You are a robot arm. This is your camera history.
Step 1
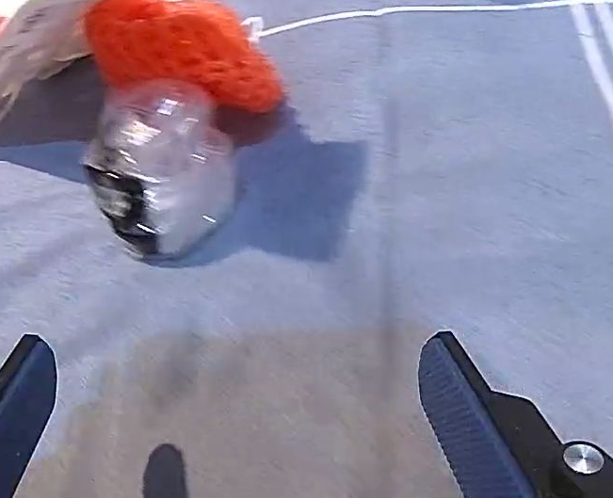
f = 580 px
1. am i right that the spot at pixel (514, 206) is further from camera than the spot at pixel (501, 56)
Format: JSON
{"answer": false}
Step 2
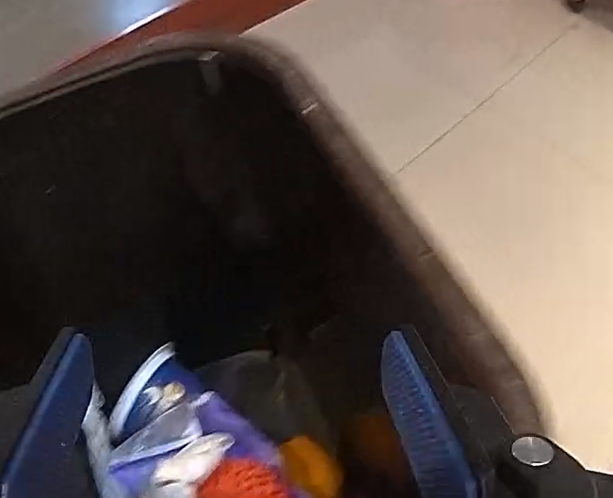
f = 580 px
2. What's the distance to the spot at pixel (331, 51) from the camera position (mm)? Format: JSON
{"answer_mm": 1222}
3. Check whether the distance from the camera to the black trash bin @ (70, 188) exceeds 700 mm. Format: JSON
{"answer": false}
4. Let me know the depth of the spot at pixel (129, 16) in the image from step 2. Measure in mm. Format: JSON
{"answer_mm": 1143}
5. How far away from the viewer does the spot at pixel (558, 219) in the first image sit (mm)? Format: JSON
{"answer_mm": 172}
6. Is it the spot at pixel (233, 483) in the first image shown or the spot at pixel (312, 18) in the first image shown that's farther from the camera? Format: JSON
{"answer": "spot at pixel (312, 18) in the first image shown"}
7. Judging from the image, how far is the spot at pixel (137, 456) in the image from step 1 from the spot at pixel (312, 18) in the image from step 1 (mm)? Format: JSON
{"answer_mm": 201}
